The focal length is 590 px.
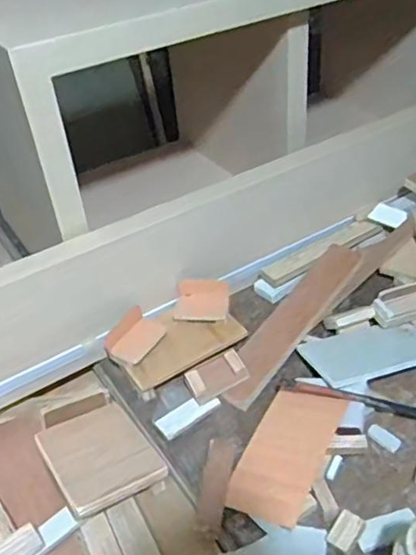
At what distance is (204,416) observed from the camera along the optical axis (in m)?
0.79

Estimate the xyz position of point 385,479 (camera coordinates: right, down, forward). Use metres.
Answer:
(0.215, 0.245, 0.697)

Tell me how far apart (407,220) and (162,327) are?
465mm

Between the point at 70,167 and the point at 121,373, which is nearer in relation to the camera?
the point at 70,167

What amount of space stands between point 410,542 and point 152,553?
1.035ft

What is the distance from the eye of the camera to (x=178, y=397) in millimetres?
826

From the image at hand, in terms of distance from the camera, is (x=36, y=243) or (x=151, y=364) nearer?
(x=151, y=364)

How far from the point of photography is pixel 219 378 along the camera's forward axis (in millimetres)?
816

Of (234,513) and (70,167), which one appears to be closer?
(234,513)

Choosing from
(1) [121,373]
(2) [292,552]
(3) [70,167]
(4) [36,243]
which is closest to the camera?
(2) [292,552]

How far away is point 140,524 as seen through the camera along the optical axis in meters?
0.72

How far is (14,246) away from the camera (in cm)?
120.2

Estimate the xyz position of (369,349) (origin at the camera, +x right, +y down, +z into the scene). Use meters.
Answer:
(0.235, 0.105, 0.840)

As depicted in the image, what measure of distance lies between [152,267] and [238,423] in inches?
10.87

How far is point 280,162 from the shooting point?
1.23 metres

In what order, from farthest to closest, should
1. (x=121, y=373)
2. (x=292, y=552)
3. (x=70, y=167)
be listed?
1. (x=121, y=373)
2. (x=70, y=167)
3. (x=292, y=552)

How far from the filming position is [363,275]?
1.01 m

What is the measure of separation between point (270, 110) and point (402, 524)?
712 millimetres

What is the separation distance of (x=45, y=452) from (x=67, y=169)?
14.64 inches

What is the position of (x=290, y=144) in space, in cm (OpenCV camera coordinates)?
(14.6, -23.4, 103.3)

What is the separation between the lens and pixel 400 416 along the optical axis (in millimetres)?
759

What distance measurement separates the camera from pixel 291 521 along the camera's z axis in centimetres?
66.3

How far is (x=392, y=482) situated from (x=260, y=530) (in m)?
0.17
